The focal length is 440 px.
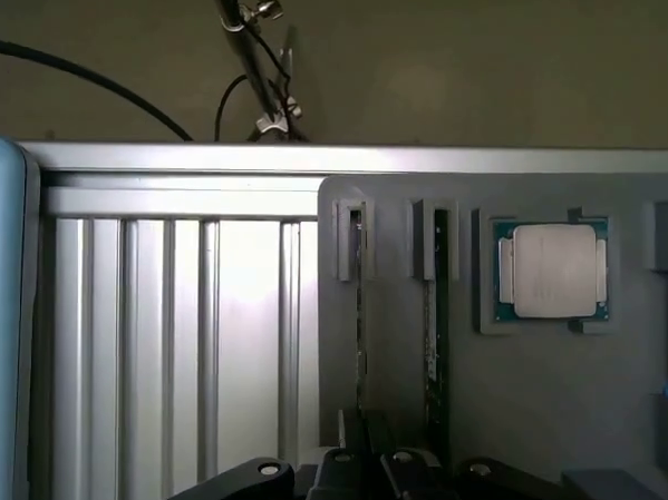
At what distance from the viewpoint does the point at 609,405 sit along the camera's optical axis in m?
0.210

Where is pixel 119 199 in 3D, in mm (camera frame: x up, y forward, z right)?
(25, 214, -105)

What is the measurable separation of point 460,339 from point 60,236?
20.0cm

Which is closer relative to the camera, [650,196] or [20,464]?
[20,464]

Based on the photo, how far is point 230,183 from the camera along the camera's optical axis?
0.218 meters

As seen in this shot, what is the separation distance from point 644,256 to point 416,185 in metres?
0.115

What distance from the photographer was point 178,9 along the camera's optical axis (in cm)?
106.7

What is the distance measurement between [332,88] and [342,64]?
0.066 metres

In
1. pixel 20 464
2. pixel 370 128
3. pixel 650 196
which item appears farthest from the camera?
pixel 370 128

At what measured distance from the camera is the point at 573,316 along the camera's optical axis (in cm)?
19.7

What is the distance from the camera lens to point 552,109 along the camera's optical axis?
108.2 centimetres

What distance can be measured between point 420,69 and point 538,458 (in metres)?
1.028

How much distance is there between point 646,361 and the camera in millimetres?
210

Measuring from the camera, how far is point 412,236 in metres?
0.205

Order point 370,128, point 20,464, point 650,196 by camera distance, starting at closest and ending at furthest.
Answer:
point 20,464
point 650,196
point 370,128

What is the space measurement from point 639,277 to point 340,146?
0.158 metres

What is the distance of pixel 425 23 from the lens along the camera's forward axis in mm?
1081

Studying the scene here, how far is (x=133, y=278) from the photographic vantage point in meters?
0.216

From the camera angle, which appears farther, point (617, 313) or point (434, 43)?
point (434, 43)

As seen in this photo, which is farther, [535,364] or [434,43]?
[434,43]

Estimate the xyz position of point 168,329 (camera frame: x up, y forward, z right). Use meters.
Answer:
(-0.039, 0.216, -0.082)

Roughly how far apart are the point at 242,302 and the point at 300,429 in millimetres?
69

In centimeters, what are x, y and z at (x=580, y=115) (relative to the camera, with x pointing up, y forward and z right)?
(33.2, 108.3, 60.6)
